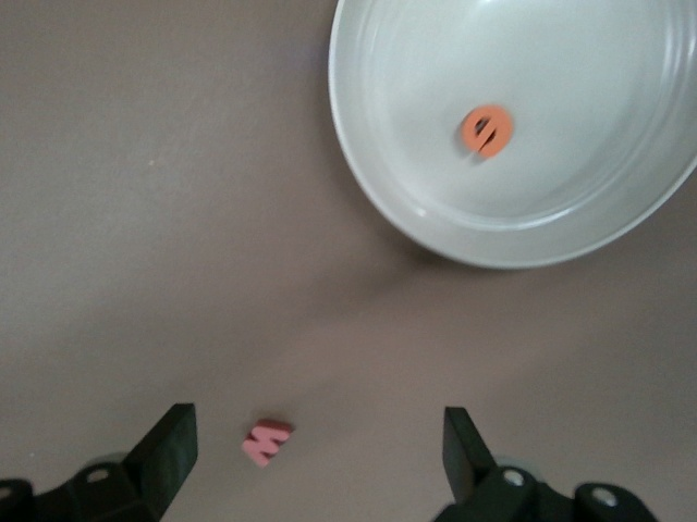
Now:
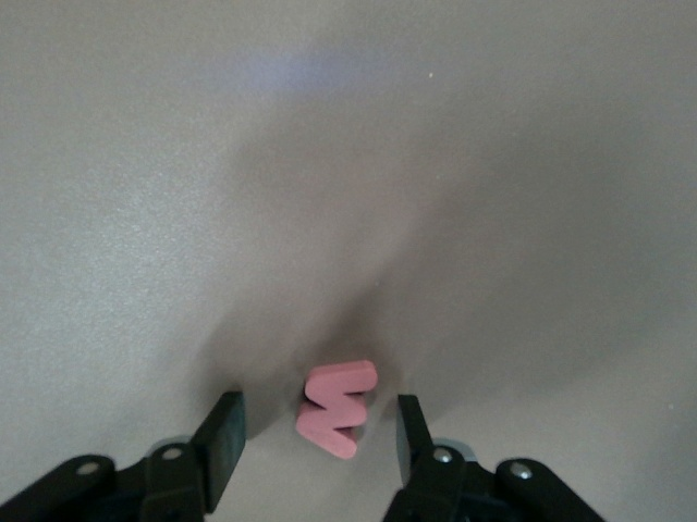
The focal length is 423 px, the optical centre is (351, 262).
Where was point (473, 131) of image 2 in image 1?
[373, 343]
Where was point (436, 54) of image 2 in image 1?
[365, 306]
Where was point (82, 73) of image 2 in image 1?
[190, 261]
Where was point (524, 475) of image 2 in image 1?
on the gripper
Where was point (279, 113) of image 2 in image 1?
[279, 308]
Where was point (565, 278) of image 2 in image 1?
[399, 421]
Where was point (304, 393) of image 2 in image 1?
[250, 432]
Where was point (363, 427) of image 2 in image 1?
[274, 455]
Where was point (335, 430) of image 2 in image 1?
[260, 452]
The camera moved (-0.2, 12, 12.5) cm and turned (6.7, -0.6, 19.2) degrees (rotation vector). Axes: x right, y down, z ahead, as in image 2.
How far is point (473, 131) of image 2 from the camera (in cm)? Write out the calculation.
Same point in image 1: (373, 343)
Lens distortion: small
Without the rotation = (373, 343) rotated by (-6.7, 0.6, -19.2) degrees = (413, 382)
Parallax in y = 382 - 131 = 251 px
Pixels from centre = 382 - 262 = 120 px
Depth = (focal length * move down - pixels from centre * move ahead) / parallax = (423 * 12 - 120 * 12.5) / 251 = (5076 - 1500) / 251 = 3576 / 251 = 14.2 cm
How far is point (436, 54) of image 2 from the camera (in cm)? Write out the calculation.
Same point in image 1: (365, 306)
Lens distortion: small
Without the rotation = (365, 306) rotated by (-6.7, 0.6, -19.2) degrees = (392, 348)
Parallax in y = 348 - 54 = 294 px
Pixels from centre = 348 - 262 = 86 px
Depth = (focal length * move down - pixels from centre * move ahead) / parallax = (423 * 12 - 86 * 12.5) / 294 = (5076 - 1075) / 294 = 4001 / 294 = 13.6 cm
